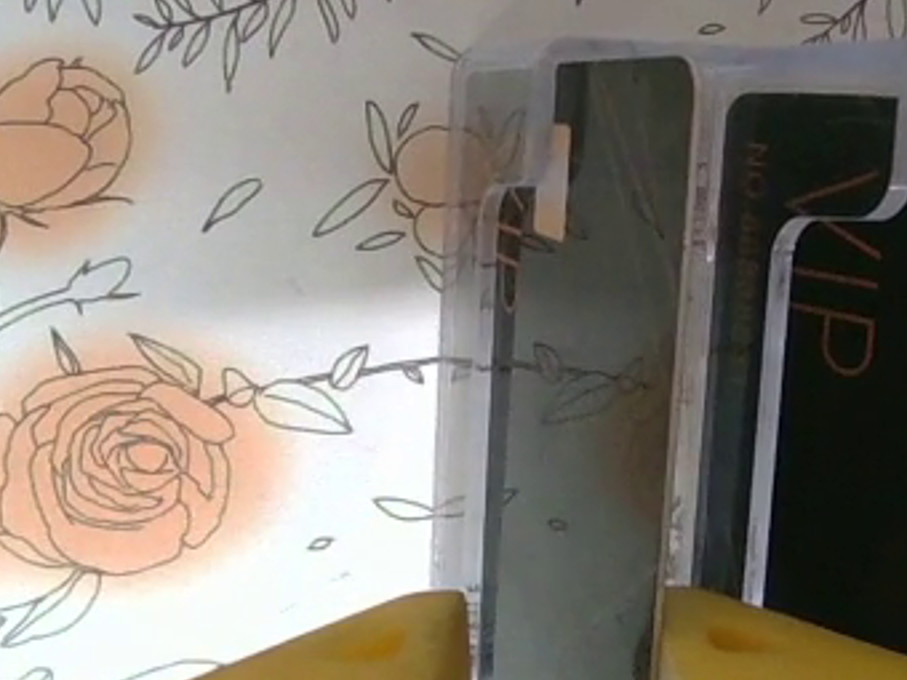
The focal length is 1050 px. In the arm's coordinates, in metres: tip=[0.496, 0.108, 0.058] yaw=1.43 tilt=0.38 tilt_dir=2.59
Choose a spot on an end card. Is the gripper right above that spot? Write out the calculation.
End card: at (593, 401)
Spot straight below the gripper: (538, 588)
Error right in the image: about 0.005 m
Error up in the image: about 0.019 m
Image right, in the arm's axes = (cos(yaw), sin(yaw)) = (cos(1.43), sin(1.43)) = (0.140, 0.990)
Image up, in the arm's axes = (-sin(yaw), cos(yaw)) = (-0.990, 0.140)
Move = error right * image right + error up * image up = 0.005 * (0.140, 0.990) + 0.019 * (-0.990, 0.140) = (-0.018, 0.008) m
Target = tip + move = (0.496, 0.108) + (-0.018, 0.008) = (0.478, 0.116) m
Length of the move = sqrt((-0.018)^2 + 0.008^2) = 0.01970 m
Lined up (within 0.02 m)? 0.01970 < 0.02, so yes
